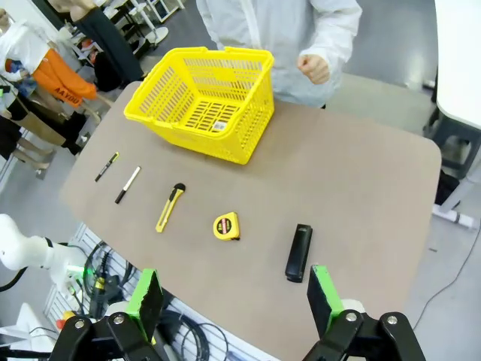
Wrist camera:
Question: Let's figure out how wide the tape measure is. I need it in mm. A rough figure will do.
Answer: 63 millimetres

Question: Pick the farther one: the tape measure or the yellow basket.
Answer: the yellow basket

Question: need distance the marker at (137, 169) to the yellow basket at (206, 99)
I need it in mm. A rough figure will do.
Answer: 311 millimetres

Question: What depth does the camera see the marker at (137, 169) at in mm? A rough figure will do.
Answer: 823 millimetres

